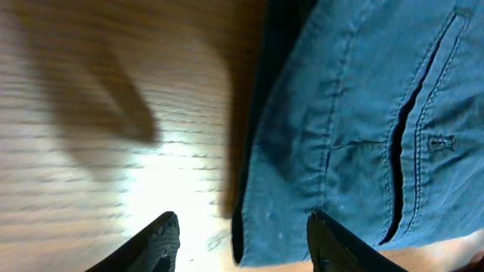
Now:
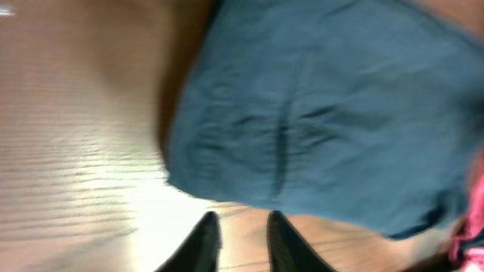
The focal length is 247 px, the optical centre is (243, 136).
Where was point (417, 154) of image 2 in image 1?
out of view
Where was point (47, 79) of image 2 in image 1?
out of view
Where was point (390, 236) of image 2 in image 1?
hidden
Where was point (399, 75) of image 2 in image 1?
out of view
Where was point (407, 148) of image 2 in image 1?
out of view
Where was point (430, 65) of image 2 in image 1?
out of view
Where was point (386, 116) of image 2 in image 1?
out of view
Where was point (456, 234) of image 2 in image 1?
out of view
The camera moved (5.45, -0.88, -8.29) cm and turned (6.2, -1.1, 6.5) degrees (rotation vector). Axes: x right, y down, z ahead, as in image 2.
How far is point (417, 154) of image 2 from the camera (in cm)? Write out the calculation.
In image 1: out of view, so can't triangulate
Depth by eye ≈ 36.6 cm
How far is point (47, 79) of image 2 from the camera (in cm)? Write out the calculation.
In image 1: out of view, so can't triangulate
Depth by eye ≈ 15.8 cm
